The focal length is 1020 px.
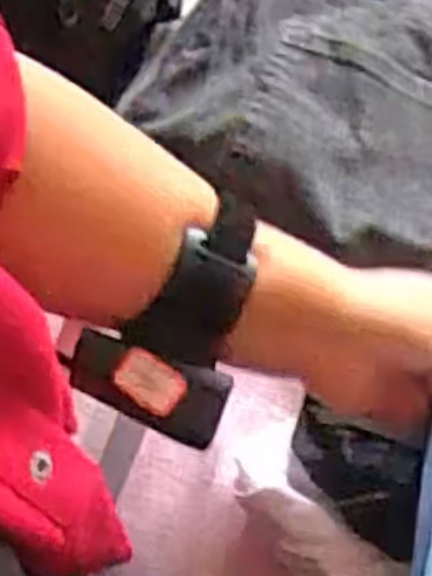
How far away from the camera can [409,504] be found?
510mm

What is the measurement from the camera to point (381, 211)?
60.4 cm

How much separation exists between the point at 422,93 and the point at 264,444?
0.797 ft

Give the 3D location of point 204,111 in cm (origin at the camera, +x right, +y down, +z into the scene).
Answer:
(-0.7, -10.5, 61.8)

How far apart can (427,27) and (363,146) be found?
0.108 m

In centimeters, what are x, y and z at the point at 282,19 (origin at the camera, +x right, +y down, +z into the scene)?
(4.2, -16.9, 65.7)

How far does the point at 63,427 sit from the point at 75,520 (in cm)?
3.9

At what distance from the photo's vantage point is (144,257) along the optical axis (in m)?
0.424

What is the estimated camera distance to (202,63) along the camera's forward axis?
641 millimetres

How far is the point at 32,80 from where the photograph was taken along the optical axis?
434 mm

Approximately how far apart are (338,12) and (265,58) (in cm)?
6.8

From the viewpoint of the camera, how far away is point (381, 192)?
611 millimetres

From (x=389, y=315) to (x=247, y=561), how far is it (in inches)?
7.02

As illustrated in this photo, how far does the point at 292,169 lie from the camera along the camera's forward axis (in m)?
0.607

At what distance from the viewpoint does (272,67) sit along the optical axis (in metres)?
0.636

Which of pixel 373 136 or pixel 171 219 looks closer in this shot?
pixel 171 219

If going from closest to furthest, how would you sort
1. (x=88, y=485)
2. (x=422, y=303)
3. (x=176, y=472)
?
(x=88, y=485)
(x=422, y=303)
(x=176, y=472)

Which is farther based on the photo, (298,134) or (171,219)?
(298,134)

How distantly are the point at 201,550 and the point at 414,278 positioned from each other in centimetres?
20.2

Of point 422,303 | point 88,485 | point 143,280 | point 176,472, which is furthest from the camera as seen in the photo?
point 176,472

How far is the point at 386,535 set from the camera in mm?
510

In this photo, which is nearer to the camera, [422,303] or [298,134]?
[422,303]

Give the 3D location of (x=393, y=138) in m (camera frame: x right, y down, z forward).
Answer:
(0.108, -0.091, 0.624)
